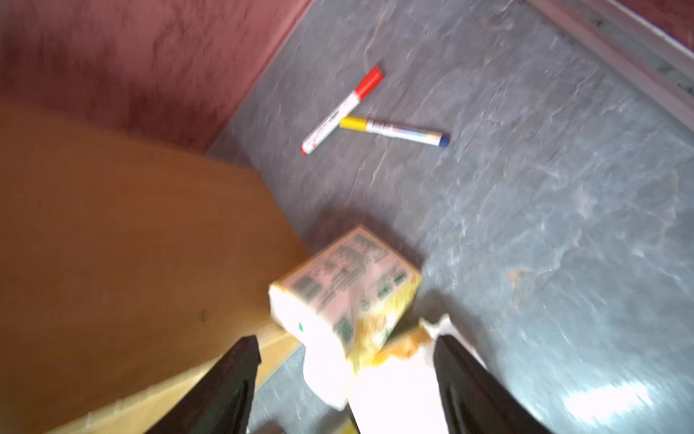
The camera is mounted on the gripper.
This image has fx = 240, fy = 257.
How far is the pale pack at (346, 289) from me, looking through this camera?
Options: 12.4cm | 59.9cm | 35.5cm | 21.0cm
21.0cm
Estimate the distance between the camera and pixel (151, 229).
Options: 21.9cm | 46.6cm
21.9cm
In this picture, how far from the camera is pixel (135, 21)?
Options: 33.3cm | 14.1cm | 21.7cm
33.3cm
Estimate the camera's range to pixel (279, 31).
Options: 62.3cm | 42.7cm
42.7cm
